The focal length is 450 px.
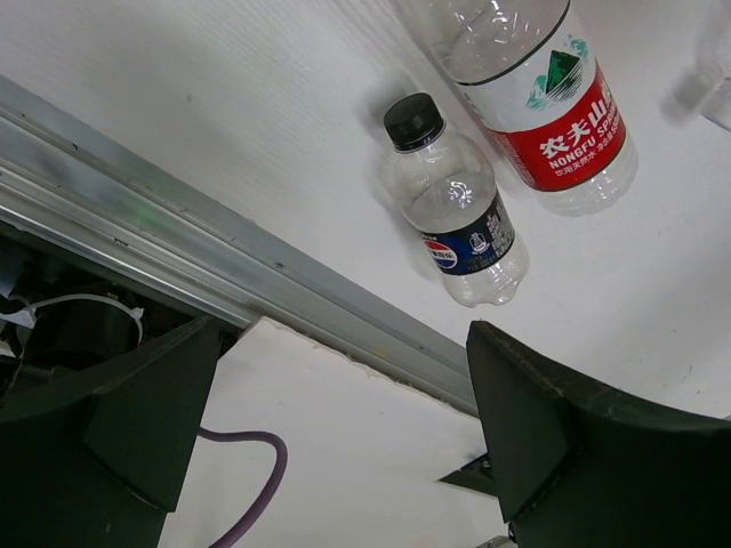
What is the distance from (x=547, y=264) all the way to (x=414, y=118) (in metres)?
0.215

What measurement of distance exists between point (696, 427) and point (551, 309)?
1.316 feet

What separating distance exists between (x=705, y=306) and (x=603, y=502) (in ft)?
1.769

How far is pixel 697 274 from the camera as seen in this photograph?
0.441 metres

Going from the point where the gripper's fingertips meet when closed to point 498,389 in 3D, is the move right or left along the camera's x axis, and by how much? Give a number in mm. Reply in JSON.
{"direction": "right", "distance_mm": 42}

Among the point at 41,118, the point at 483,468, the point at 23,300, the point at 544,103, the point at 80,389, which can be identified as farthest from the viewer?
the point at 483,468

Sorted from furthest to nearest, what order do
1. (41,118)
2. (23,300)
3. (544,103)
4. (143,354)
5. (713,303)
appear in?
(713,303)
(23,300)
(41,118)
(544,103)
(143,354)

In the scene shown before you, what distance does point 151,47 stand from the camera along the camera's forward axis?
0.221 metres

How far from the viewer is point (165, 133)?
0.818 ft

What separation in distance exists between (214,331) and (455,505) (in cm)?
69.6

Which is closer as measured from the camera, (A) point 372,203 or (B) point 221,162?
(B) point 221,162

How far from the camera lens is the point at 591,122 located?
229 mm

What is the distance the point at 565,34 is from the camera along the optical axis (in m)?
0.199

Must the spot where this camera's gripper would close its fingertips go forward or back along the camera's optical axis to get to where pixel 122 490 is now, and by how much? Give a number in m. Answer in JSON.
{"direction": "back", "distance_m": 0.058}

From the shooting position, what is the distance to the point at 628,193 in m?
0.351

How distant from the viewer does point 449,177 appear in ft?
0.826

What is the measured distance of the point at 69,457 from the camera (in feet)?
0.246

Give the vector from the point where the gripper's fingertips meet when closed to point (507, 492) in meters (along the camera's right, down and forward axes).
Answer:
(0.042, 0.036, -0.040)

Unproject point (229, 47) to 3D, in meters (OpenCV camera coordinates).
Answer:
(-0.066, -0.119, 0.228)

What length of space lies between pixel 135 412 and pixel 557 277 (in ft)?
1.251

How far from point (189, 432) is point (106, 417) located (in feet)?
0.143

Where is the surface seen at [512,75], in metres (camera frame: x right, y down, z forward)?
(0.073, -0.095, 0.208)

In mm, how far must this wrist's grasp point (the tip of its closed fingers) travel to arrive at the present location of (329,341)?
256

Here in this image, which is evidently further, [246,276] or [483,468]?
[483,468]

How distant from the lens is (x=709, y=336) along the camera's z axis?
1.732 ft

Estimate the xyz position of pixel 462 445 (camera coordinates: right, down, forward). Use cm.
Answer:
(13.6, 21.6, 57.7)

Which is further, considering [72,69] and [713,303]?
[713,303]
